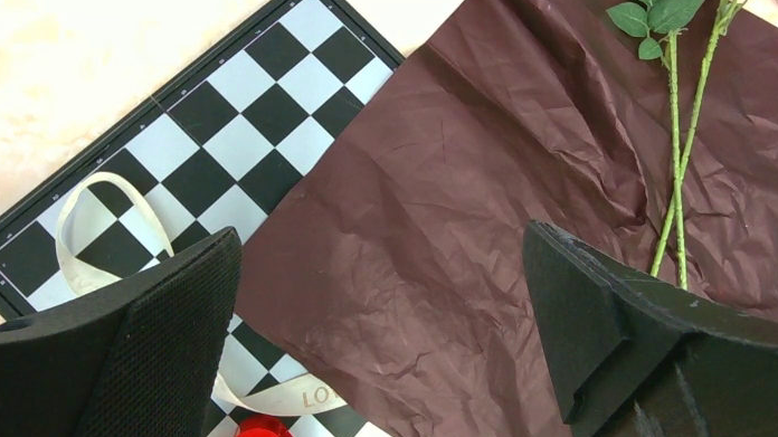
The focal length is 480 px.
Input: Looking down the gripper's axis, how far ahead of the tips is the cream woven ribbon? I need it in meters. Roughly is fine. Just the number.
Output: 0.01
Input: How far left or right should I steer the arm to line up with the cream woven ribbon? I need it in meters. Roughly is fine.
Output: 0.06 left
